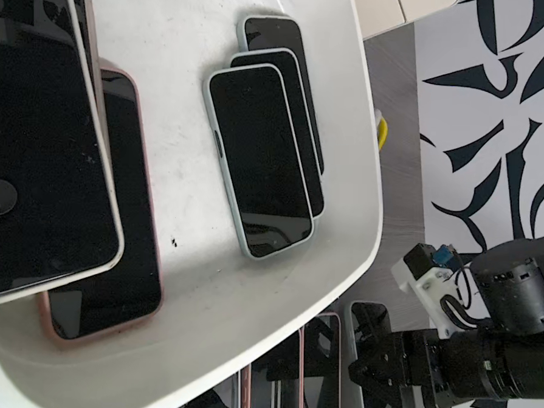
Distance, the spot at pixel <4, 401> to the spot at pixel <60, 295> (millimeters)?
85mm
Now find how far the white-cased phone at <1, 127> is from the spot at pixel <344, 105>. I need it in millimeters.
289mm
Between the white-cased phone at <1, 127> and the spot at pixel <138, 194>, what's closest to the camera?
The white-cased phone at <1, 127>
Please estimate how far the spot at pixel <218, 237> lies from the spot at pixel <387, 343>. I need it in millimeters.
194mm
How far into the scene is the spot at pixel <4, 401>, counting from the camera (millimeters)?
136mm
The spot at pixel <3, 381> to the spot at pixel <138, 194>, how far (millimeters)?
140mm
